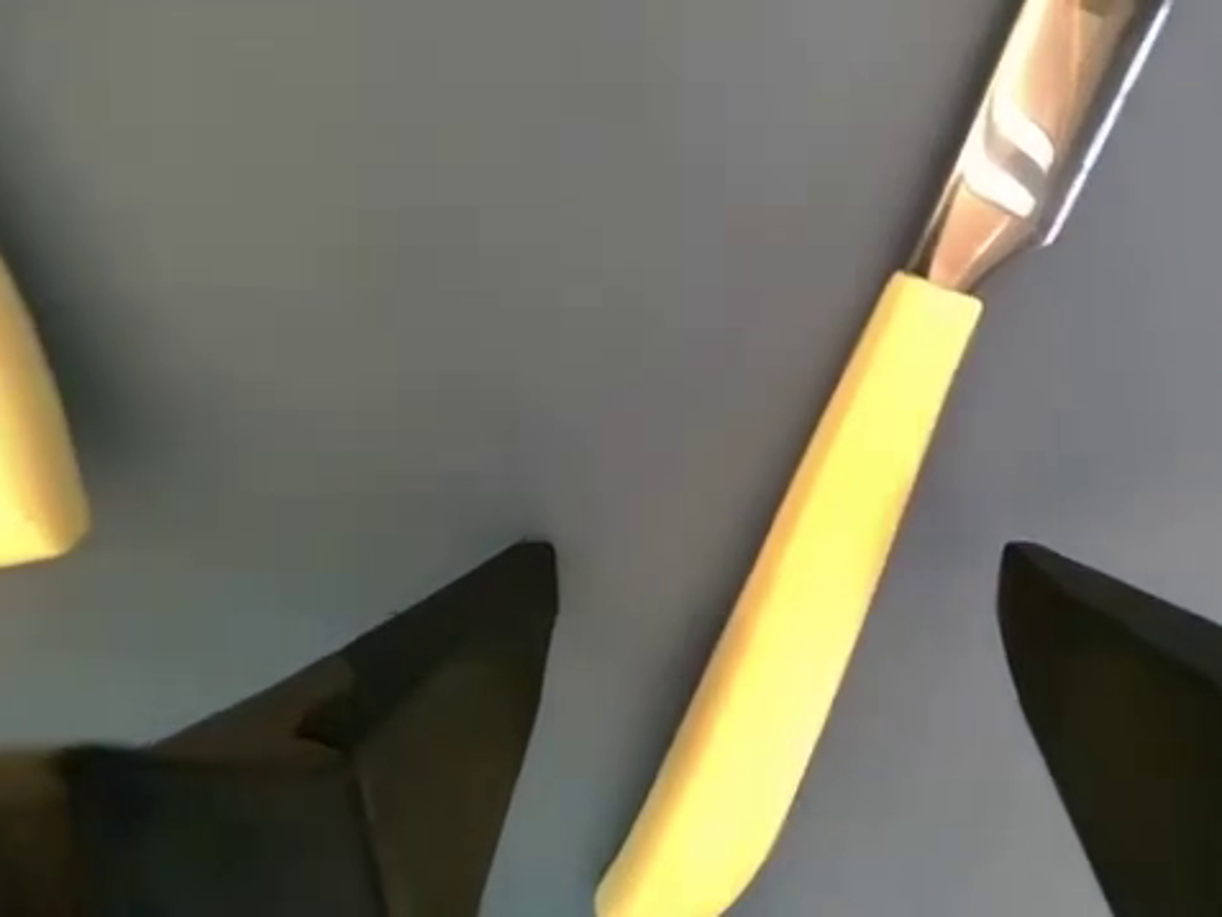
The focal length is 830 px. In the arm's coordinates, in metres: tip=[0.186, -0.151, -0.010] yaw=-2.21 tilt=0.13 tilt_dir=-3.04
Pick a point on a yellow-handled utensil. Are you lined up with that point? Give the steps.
Yellow-handled utensil: at (810, 569)
Going straight down, the gripper lands at: (768, 602)
Offset right in the picture ~ 0.003 m
Offset up in the picture ~ 0.011 m
Picture right, in the arm's axes = (cos(yaw), sin(yaw)) = (cos(-2.21), sin(-2.21)) = (-0.597, -0.803)
Picture up, in the arm's axes = (-sin(yaw), cos(yaw)) = (0.803, -0.597)
Move = offset right * picture right + offset up * picture up = 0.003 * (-0.597, -0.803) + 0.011 * (0.803, -0.597) = (0.007, -0.009) m
Target = tip + move = (0.186, -0.151) + (0.007, -0.009) = (0.193, -0.160) m
Distance to move = sqrt(0.007**2 + (-0.009)**2) = 0.011 m
Lined up (within 0.02 m)? 0.011 < 0.02, so yes
